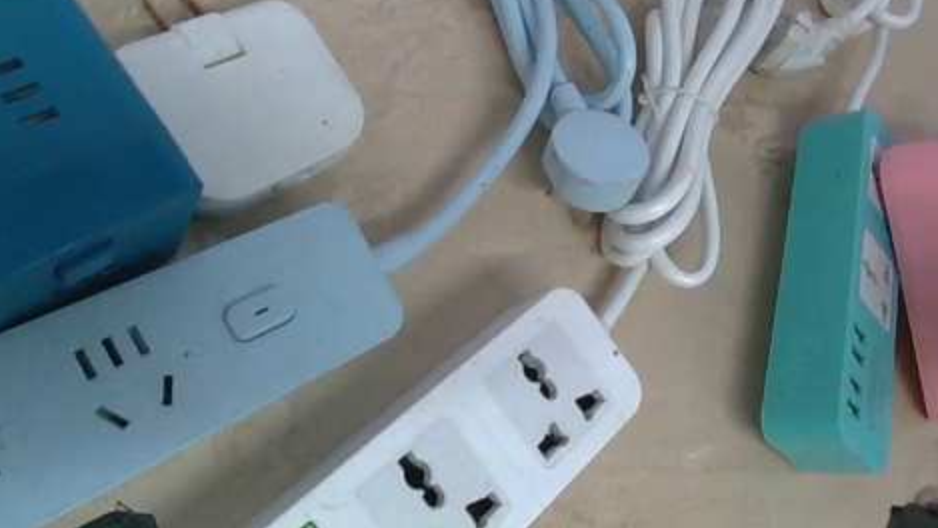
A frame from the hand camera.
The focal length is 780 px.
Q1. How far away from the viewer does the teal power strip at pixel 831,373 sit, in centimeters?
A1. Somewhere near 29.2 cm.

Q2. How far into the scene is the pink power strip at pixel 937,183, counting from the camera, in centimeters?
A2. Maybe 32.1 cm.

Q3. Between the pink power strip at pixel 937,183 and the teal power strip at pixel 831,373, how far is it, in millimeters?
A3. 98 mm or so.

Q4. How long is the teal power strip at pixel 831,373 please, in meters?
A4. Probably 0.159 m.

